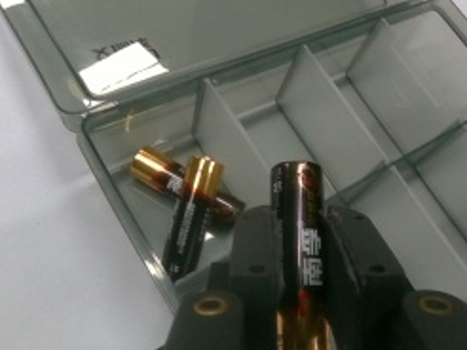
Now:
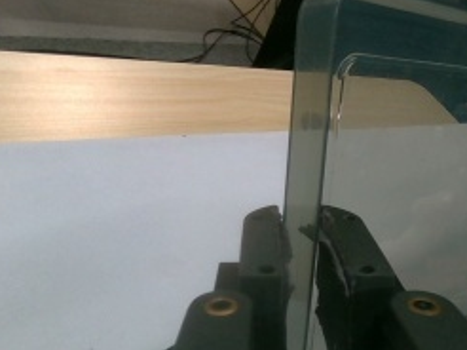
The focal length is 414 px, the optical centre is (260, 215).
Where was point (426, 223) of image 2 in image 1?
out of view
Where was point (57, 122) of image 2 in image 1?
out of view
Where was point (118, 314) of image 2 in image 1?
out of view
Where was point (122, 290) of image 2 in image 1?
out of view
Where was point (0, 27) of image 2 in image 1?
out of view
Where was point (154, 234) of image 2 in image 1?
out of view
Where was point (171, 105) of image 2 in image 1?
out of view
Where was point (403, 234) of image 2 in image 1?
out of view
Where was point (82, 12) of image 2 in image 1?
out of view
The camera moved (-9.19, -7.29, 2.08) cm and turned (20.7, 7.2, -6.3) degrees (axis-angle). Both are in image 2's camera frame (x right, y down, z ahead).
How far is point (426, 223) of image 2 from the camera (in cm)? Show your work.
In image 1: out of view, so can't triangulate
Depth by eye ≈ 17.3 cm
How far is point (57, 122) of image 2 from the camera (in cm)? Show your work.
In image 1: out of view, so can't triangulate
Depth by eye ≈ 24.4 cm
